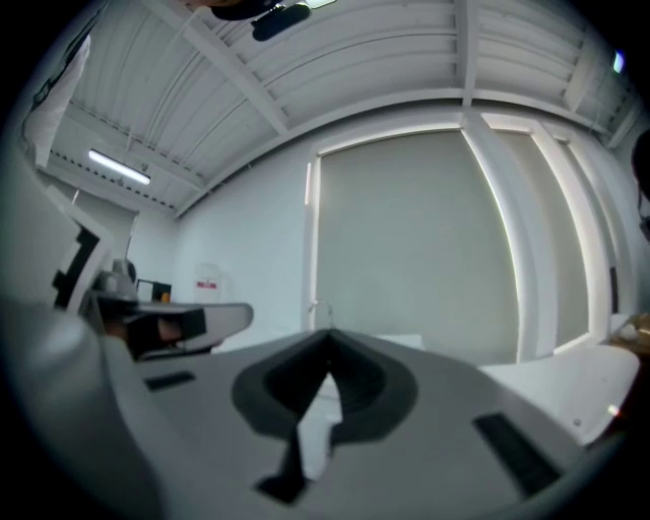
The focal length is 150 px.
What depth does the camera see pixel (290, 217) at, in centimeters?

123.8 centimeters

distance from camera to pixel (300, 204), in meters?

1.230 meters

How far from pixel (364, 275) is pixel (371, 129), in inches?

53.5 inches

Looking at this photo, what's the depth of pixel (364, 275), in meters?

1.059 meters

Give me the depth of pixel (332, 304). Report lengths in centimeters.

110.8 centimeters

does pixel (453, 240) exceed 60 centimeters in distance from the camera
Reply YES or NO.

YES

